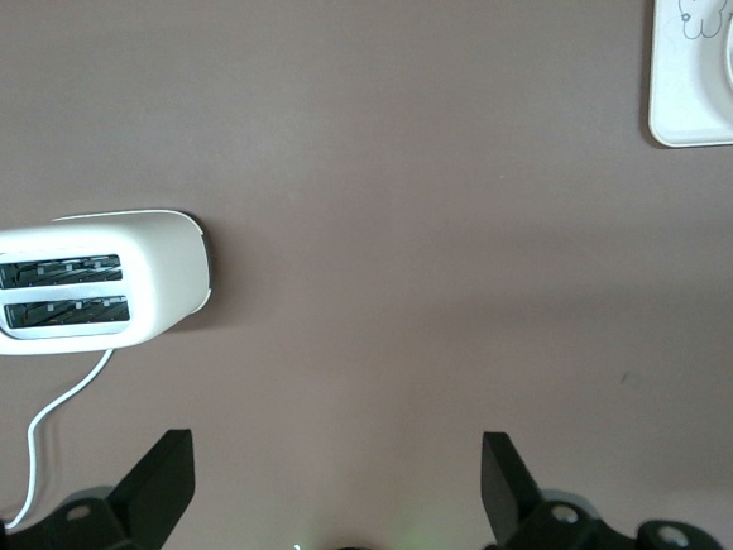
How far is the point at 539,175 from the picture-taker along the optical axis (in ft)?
1.97

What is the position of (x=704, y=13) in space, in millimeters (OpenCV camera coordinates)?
(387, -300, 556)

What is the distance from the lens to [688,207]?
60.1cm

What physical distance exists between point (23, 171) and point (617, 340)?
79.6 centimetres

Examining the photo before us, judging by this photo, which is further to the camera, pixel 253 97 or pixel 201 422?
pixel 201 422

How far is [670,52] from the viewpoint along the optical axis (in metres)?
0.56

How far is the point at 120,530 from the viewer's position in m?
0.10

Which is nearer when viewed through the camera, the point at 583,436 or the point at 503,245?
the point at 503,245

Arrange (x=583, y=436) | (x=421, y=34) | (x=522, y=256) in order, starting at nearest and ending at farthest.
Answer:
(x=421, y=34)
(x=522, y=256)
(x=583, y=436)

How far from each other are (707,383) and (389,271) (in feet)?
1.47

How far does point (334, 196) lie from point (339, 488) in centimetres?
40.7

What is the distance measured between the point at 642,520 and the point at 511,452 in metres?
0.72

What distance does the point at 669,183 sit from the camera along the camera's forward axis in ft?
1.96

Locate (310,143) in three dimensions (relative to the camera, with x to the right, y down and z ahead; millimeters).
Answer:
(-69, -161, 601)

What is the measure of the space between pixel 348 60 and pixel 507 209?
26.4 cm

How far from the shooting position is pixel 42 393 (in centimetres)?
67.6

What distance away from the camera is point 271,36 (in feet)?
1.90

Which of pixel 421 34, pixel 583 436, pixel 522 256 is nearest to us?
pixel 421 34

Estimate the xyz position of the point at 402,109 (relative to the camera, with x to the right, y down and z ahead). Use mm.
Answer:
(43, -200, 590)

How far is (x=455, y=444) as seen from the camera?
0.67m

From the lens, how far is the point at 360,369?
0.66 meters

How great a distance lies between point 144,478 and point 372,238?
20.23 inches

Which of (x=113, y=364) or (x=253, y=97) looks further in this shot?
(x=113, y=364)
